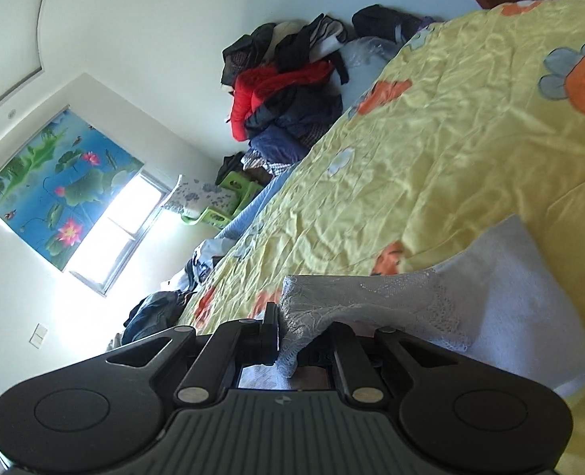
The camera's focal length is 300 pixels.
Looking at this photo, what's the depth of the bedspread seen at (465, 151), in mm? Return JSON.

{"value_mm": 222}

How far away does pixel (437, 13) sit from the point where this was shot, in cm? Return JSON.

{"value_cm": 123.6}

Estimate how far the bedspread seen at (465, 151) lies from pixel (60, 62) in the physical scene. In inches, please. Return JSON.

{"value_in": 137.1}

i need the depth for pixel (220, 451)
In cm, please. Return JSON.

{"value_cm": 4.0}

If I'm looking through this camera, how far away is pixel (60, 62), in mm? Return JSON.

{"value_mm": 1925}

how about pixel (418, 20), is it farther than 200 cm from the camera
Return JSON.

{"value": false}

